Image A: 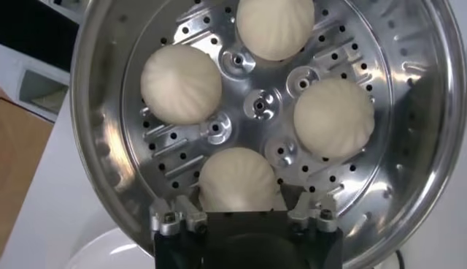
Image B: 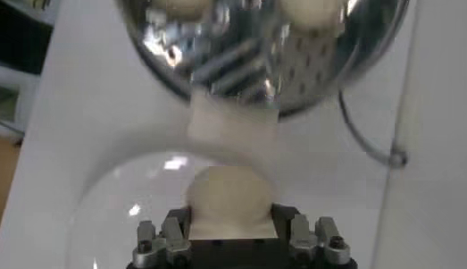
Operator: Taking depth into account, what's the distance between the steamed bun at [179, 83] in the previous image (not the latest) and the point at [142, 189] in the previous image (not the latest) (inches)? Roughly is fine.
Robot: approximately 4 inches
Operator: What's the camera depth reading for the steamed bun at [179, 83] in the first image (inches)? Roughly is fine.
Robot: approximately 8 inches
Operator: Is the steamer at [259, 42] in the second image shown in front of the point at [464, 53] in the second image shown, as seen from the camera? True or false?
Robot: true
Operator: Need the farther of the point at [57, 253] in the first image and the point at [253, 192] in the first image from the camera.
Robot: the point at [57, 253] in the first image
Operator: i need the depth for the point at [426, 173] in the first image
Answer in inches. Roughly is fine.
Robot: approximately 7 inches
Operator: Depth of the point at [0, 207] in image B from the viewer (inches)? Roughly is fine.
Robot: approximately 43 inches
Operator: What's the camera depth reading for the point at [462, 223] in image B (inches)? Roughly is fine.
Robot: approximately 14 inches
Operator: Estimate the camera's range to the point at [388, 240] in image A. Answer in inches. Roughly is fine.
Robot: approximately 7 inches
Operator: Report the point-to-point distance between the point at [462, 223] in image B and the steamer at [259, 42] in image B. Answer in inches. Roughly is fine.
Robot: approximately 13 inches
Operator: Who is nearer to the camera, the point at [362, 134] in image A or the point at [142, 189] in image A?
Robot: the point at [362, 134] in image A
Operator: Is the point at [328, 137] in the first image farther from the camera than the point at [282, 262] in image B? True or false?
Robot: true
